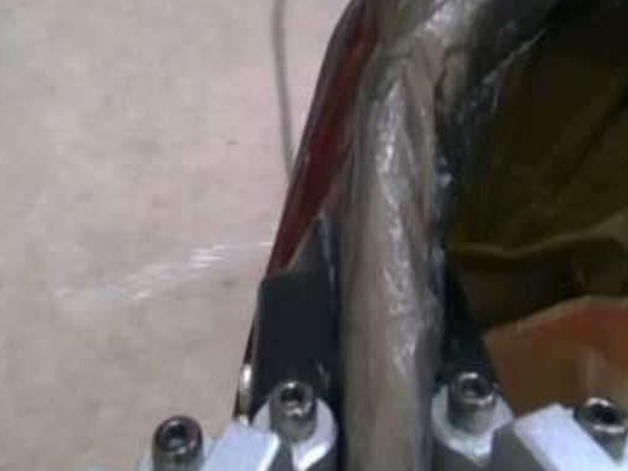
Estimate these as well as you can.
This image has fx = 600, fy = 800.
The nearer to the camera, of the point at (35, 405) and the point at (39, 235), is the point at (35, 405).
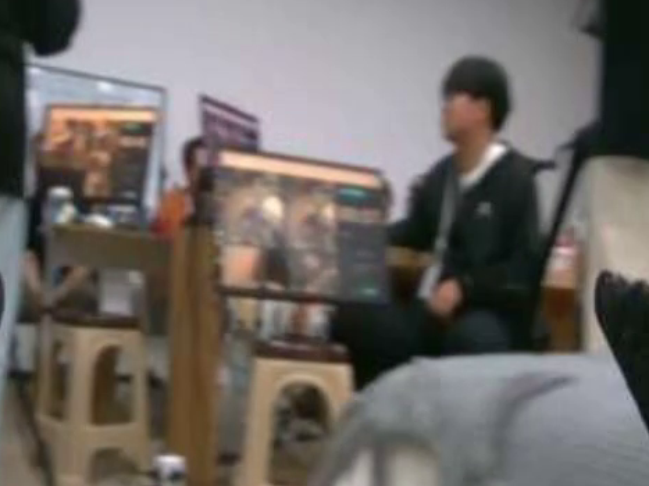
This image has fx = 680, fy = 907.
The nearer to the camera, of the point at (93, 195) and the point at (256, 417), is the point at (256, 417).
